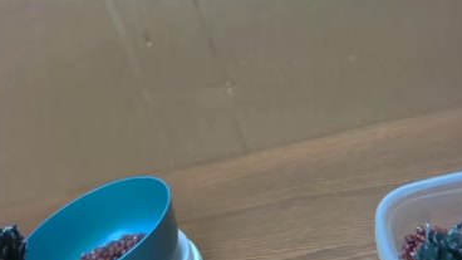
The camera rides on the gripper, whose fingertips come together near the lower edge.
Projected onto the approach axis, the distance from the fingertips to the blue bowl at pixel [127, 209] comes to 12.2 inches.
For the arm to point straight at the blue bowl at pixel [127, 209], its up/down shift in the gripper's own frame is 9.5 inches down.
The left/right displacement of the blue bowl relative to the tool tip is 4.5 inches left.
